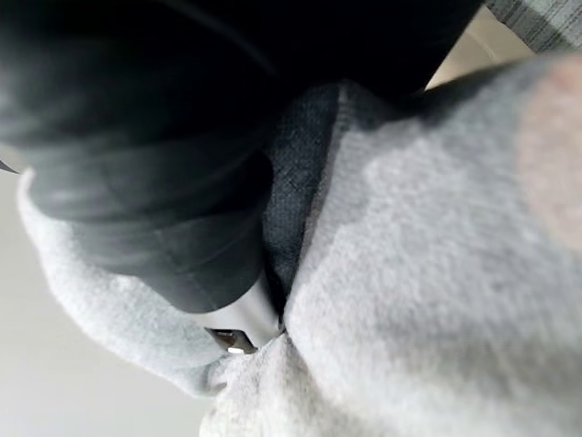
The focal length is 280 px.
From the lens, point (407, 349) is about 5.9 cm away.
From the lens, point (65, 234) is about 7.1 cm away.
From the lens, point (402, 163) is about 7.1 cm away.
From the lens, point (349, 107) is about 7.5 cm away.
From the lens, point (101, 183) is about 4.8 cm away.
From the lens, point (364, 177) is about 7.5 cm away.
